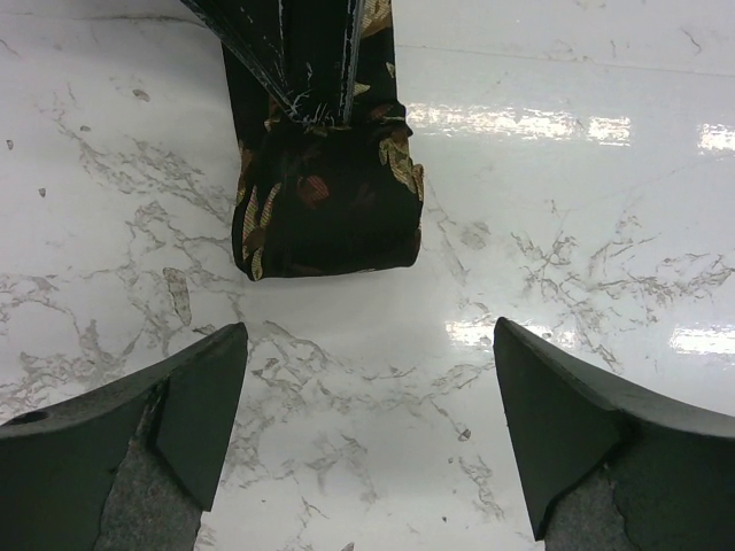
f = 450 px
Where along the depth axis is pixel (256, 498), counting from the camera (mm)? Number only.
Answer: 215
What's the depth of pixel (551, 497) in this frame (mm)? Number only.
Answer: 102
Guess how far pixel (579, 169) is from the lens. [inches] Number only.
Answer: 8.0
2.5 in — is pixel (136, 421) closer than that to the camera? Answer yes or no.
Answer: no
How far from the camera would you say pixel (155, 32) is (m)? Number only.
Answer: 0.186
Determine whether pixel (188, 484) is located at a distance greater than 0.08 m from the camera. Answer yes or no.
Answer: yes
